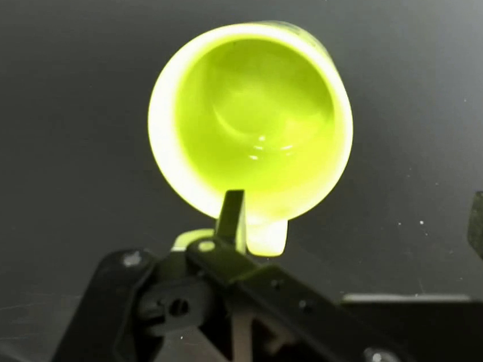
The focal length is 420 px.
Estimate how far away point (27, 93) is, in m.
0.276
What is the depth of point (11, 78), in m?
0.274
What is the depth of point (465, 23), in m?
0.243
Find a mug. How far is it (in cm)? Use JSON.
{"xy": [263, 94], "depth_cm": 26.3}
